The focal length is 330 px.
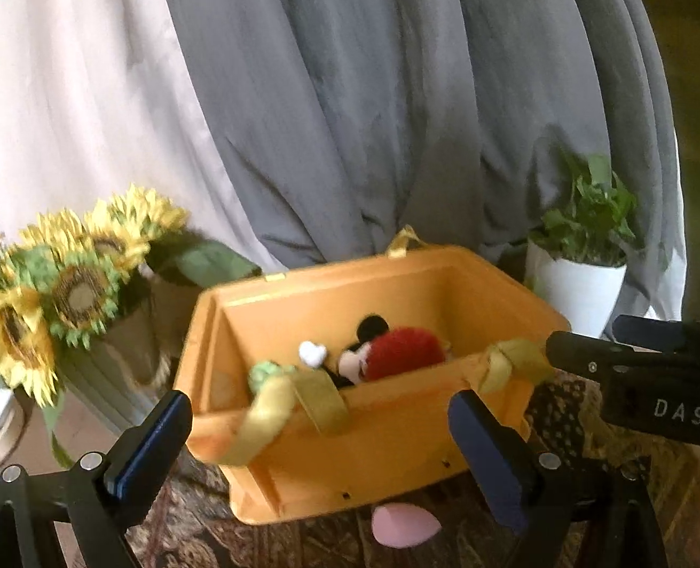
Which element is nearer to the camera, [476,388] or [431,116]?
[476,388]

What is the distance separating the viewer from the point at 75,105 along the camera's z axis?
0.257 metres

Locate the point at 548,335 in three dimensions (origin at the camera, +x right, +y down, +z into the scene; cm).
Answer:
(15.2, 3.7, 21.5)

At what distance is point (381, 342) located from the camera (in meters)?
0.284

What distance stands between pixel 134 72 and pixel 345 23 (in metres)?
0.244

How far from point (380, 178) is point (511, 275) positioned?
28.2 cm

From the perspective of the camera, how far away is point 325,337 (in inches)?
14.09

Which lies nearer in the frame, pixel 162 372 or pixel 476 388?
pixel 476 388

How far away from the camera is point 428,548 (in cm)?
19.5

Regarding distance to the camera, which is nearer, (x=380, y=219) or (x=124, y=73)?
(x=124, y=73)

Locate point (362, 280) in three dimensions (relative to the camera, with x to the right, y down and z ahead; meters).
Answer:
(0.014, -0.004, 0.346)

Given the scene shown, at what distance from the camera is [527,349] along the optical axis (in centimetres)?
18.7

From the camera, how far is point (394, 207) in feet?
1.378

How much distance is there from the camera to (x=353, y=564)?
18.8 cm

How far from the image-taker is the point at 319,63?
0.308 meters

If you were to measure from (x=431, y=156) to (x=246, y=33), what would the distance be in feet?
0.811

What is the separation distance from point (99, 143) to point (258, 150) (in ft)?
0.701
